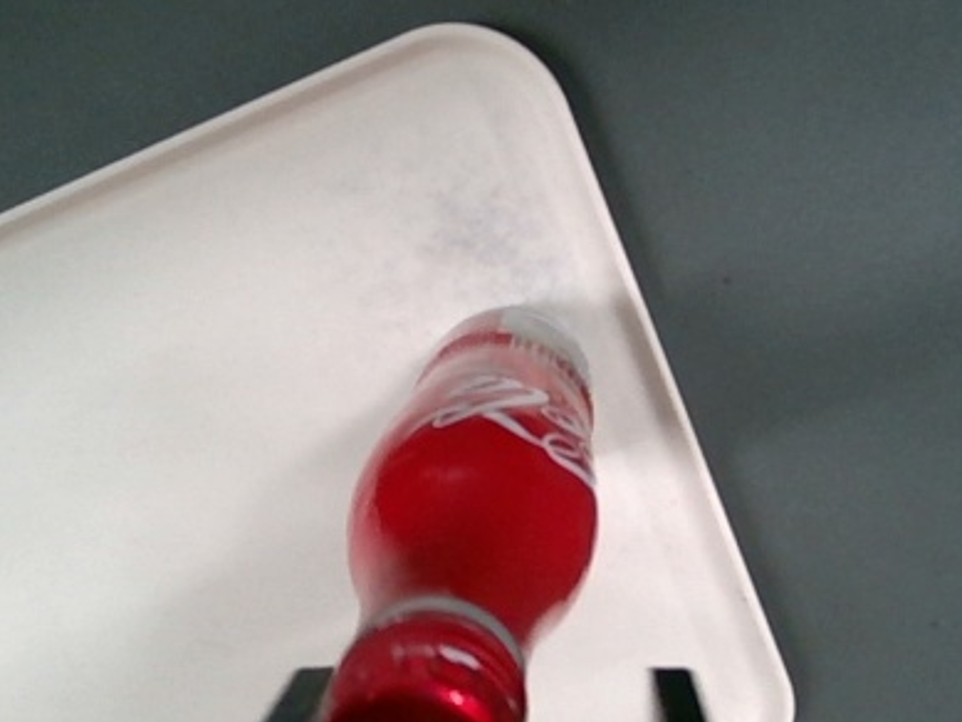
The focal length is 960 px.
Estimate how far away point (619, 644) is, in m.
0.32
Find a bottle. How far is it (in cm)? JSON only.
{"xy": [471, 522], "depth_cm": 16.8}
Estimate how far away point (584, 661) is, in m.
0.32
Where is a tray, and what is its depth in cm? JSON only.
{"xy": [53, 451], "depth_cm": 30.3}
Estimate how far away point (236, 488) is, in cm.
30.7
